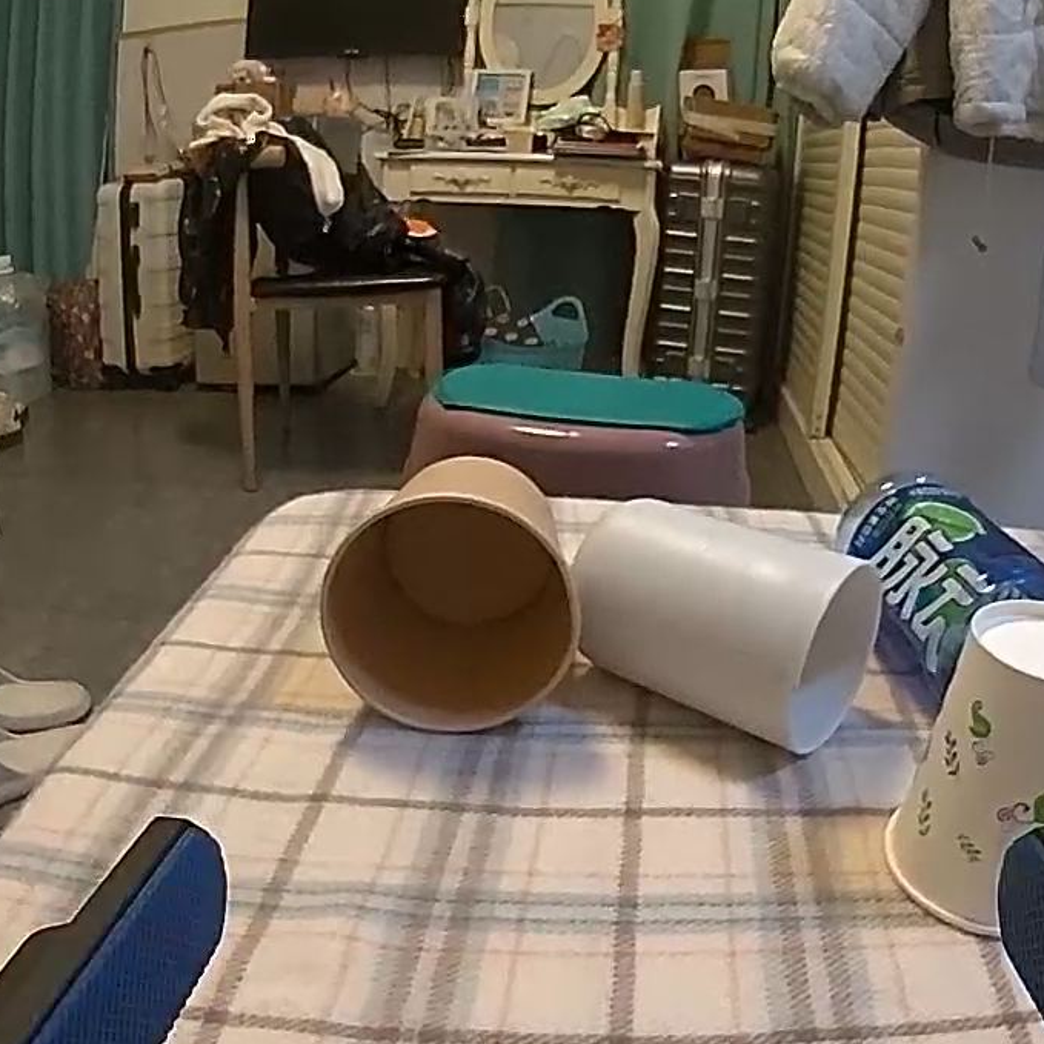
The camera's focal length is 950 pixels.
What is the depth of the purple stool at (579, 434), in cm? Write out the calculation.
Real size ≈ 31.9 cm
Edges: (417, 419), (745, 451)
Size in the image = √((745 - 417)² + (451 - 419)²) = 330 px
Depth = focal length × real size / size in the image = 950 × 31.9 / 330 = 91.8 cm
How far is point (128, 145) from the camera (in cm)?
274.7
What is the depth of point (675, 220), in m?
2.34
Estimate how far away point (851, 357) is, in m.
1.93
